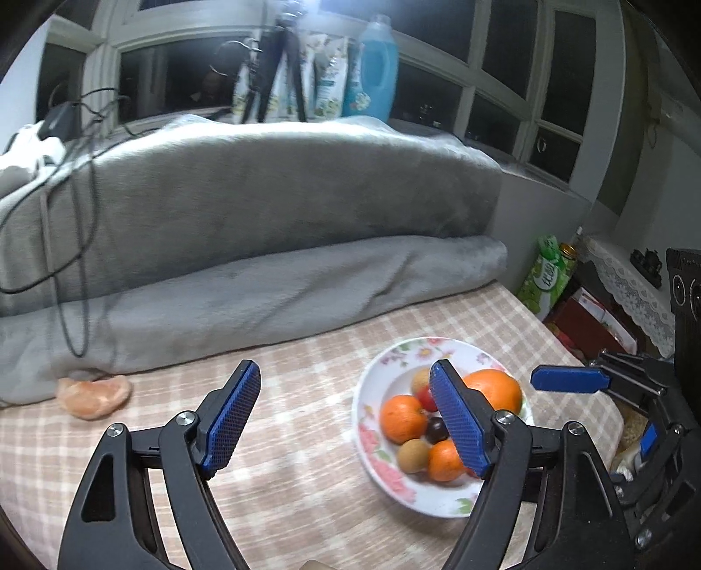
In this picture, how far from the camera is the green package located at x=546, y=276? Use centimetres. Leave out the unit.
59.5
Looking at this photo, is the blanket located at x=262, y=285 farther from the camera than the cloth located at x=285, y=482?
yep
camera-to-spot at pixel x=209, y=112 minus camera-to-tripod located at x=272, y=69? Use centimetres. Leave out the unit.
26.9
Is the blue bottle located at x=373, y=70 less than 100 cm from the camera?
yep
